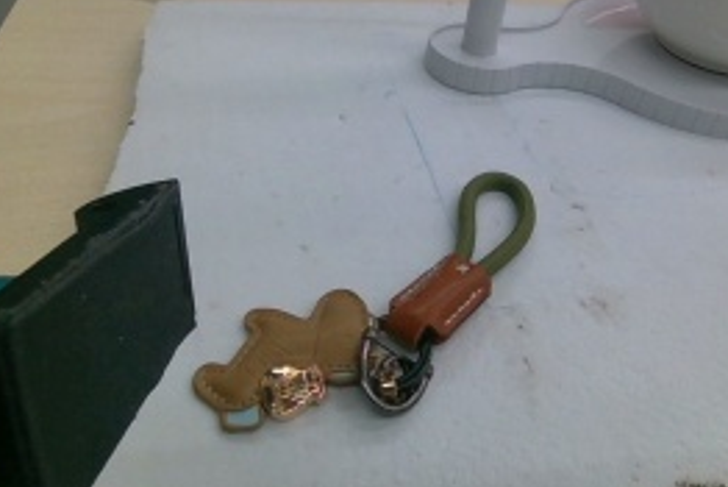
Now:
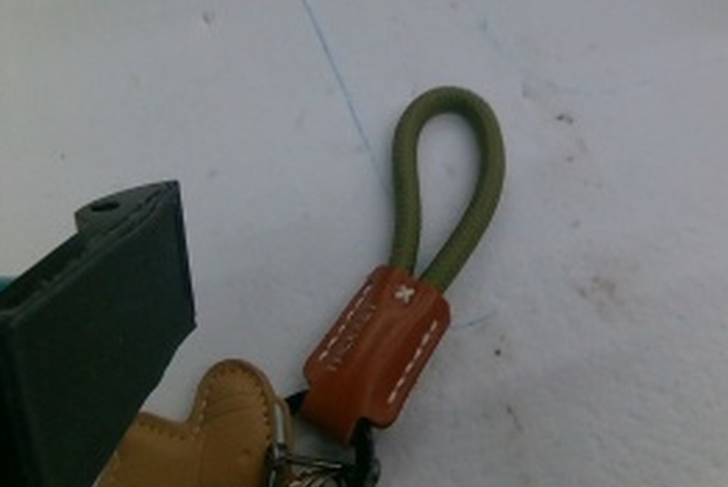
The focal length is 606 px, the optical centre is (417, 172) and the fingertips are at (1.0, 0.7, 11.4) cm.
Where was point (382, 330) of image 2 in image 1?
[446, 284]
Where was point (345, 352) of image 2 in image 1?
[420, 292]
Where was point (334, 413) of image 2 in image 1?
[409, 324]
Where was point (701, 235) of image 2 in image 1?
[672, 287]
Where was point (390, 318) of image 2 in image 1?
[451, 279]
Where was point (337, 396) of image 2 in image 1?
[413, 312]
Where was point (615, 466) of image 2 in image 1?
[599, 407]
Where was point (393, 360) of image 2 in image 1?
[451, 302]
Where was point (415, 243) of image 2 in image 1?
[470, 249]
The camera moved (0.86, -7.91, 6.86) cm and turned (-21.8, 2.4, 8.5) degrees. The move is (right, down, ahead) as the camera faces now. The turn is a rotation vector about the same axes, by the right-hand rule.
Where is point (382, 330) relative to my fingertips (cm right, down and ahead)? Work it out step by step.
In image 1: (446, 284)
Lens distortion: small
Corrected for the turn = (446, 284) rotated by (21.8, -2.4, -8.5) degrees = (419, 48)
Parallax in y = 48 − 330 = -282 px
Pixels from centre = 48 − 172 = -124 px
Depth = (focal length × move down − pixels from centre × move ahead) / parallax = (606 × (-7.91) − (-124) × 6.86) / (-282) = (-4793.46 − (-850.64)) / (-282) = -3942.82 / (-282) = 14.0 cm
Right of the camera = (x − centre x) × depth / focal length = (382 − 417) × 14.0 / 606 = -0.8 cm
Down from the camera = (y − centre y) × depth / focal length = (330 − 172) × 14.0 / 606 = 3.7 cm
From the fingertips = (right, down, depth) − fingertips = (-0.8, 3.7, 14.0) − (1.0, 0.7, 11.4) = (-1.8, 3.0, 2.6) cm
Is that point where the fingertips would close? no
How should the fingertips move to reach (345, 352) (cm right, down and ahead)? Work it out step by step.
In image 1: (420, 292)
Lens distortion: small
Corrected for the turn = (420, 292) rotated by (21.8, -2.4, -8.5) degrees = (395, 60)
Parallax in y = 60 − 352 = -292 px
Pixels from centre = 60 − 172 = -112 px
Depth = (focal length × move down − pixels from centre × move ahead) / parallax = (606 × (-7.91) − (-112) × 6.86) / (-292) = (-4793.46 − (-768.32)) / (-292) = -4025.14 / (-292) = 13.8 cm
Right of the camera = (x − centre x) × depth / focal length = (345 − 417) × 13.8 / 606 = -1.6 cm
Down from the camera = (y − centre y) × depth / focal length = (352 − 172) × 13.8 / 606 = 4.1 cm
From the fingertips = (right, down, depth) − fingertips = (-1.6, 4.1, 13.8) − (1.0, 0.7, 11.4) = (-2.6, 3.4, 2.4) cm
Is that point where the fingertips would close? no
